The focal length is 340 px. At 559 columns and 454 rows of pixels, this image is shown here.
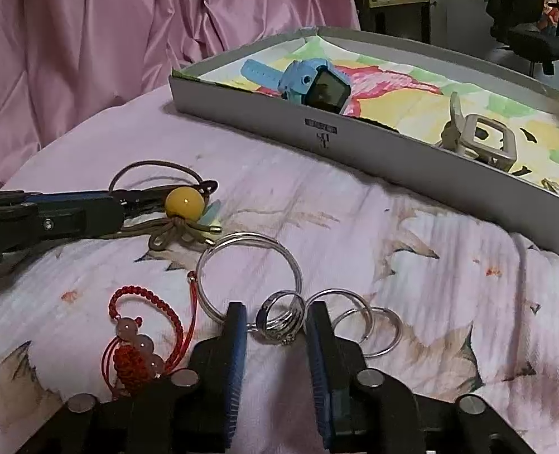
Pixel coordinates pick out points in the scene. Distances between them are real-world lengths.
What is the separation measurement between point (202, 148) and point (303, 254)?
0.383 ft

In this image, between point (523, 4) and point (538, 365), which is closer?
point (538, 365)

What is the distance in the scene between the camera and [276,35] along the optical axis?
1.220 ft

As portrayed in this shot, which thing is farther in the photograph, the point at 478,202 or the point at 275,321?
the point at 478,202

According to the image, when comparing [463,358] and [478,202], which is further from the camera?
[478,202]

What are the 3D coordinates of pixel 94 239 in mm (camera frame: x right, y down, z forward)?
(-87, 6, 144)

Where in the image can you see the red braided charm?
(136, 340)

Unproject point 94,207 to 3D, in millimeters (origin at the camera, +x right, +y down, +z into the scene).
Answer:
(-86, -9, 143)

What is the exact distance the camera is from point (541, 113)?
0.28m

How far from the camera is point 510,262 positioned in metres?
0.14

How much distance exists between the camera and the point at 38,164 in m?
0.23

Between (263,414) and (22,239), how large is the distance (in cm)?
11.4

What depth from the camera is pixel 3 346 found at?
96mm

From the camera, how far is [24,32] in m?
0.42

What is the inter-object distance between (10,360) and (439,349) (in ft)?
0.54

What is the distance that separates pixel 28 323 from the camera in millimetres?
106

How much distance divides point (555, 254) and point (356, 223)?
114 millimetres

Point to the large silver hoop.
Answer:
(250, 267)

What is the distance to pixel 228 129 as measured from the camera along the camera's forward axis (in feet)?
0.83
